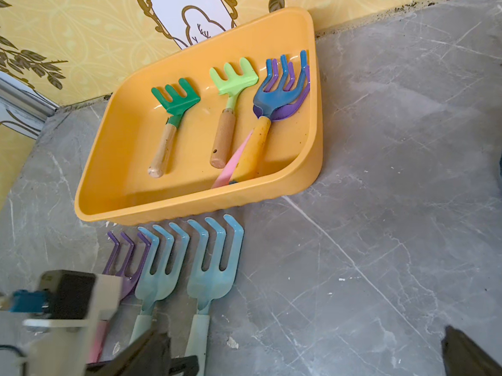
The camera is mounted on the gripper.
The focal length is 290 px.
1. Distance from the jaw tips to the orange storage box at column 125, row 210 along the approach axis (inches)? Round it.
around 9 in
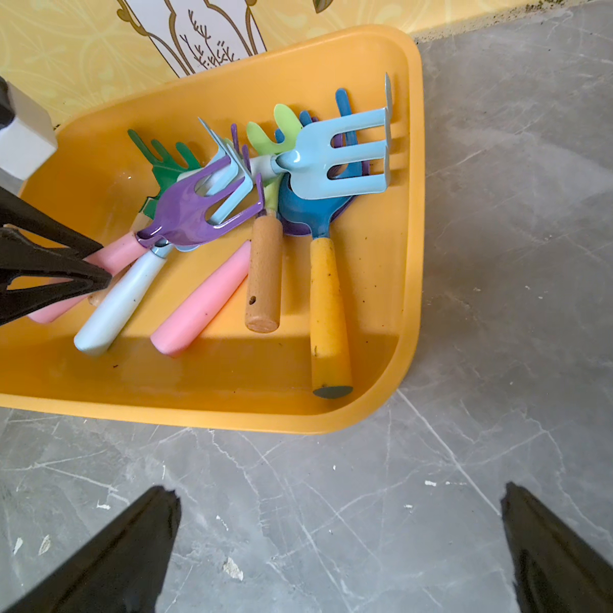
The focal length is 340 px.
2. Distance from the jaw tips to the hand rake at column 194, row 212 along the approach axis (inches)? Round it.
around 8 in
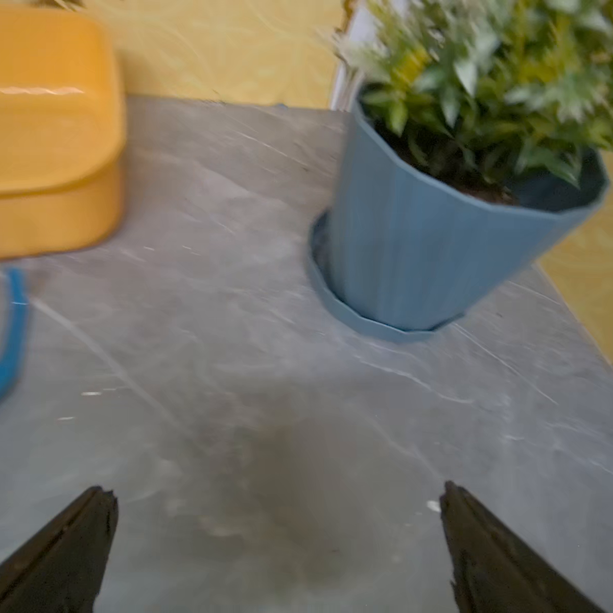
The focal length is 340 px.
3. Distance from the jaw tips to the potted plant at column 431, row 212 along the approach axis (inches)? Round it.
around 4 in
